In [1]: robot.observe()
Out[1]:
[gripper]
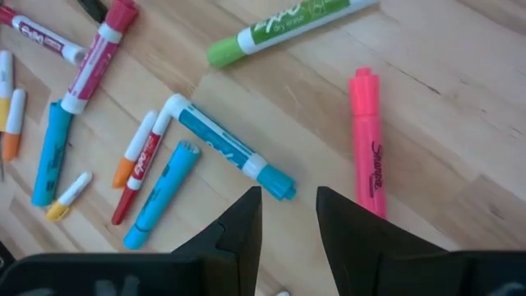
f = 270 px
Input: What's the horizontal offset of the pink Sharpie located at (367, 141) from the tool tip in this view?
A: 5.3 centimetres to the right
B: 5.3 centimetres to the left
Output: A
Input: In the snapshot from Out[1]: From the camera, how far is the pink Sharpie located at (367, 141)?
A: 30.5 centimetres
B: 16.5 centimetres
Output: B
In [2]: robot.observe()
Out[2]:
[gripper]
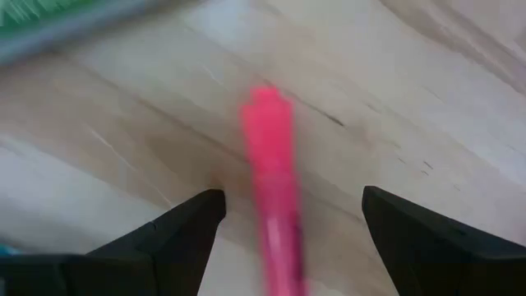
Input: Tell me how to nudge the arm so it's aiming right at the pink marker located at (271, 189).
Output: 0.8 centimetres to the left and 0.9 centimetres up
